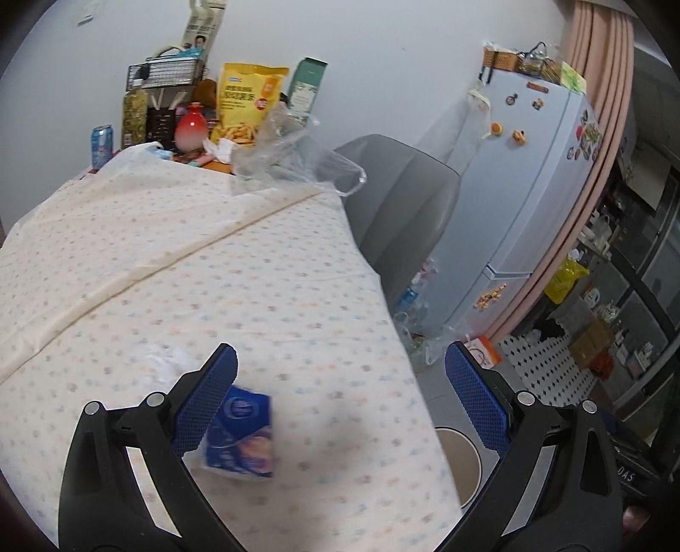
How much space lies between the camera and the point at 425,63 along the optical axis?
0.811 metres

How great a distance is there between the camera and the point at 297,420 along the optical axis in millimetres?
200

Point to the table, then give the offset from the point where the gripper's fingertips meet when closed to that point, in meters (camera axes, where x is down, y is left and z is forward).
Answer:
(212,262), offset (-0.047, 0.168, 0.187)

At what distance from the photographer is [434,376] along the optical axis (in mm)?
1191

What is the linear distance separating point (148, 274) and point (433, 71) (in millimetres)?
1238

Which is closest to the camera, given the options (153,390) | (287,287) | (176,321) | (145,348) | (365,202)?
(153,390)

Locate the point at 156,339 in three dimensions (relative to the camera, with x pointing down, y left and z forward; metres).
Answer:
(0.067, 0.183, 0.208)

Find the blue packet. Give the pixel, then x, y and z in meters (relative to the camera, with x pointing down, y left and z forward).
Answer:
(240, 437), at (0.122, 0.073, 0.154)

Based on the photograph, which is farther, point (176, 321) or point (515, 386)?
point (515, 386)

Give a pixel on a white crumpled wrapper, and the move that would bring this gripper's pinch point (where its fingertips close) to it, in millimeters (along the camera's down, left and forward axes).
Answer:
[168, 361], offset (50, 161, 66)

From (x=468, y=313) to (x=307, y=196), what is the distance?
36.51 inches

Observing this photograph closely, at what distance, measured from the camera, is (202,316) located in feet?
0.818

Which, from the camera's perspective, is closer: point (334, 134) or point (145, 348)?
point (145, 348)

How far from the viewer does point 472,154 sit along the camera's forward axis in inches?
37.48

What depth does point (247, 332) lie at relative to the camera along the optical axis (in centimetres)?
25.6

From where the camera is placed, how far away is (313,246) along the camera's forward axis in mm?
418

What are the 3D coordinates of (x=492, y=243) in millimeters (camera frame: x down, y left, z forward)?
(-117, -634, 955)

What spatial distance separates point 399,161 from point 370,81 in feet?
1.367

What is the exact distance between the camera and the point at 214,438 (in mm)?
142

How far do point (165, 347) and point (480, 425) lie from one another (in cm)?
25.9
